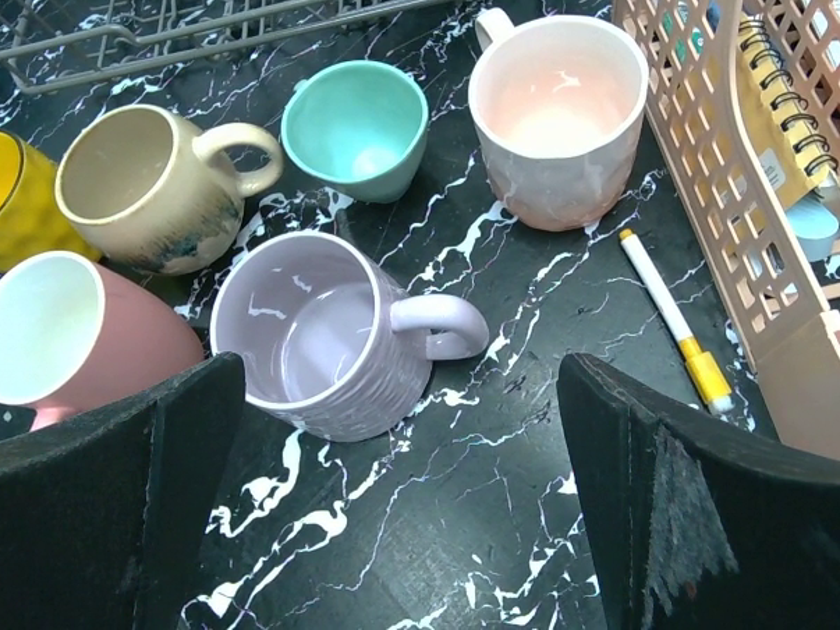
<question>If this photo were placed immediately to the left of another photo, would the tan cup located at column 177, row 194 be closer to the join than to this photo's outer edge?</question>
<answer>No.</answer>
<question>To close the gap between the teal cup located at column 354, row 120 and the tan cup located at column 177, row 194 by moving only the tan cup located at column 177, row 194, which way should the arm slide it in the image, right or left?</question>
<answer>Right.</answer>
